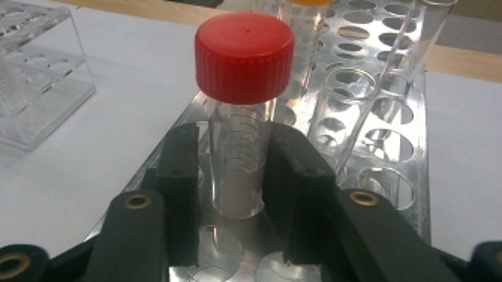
Would you say the red cap near 245,41 is wider than 0.32in?
(1) No (2) Yes
2

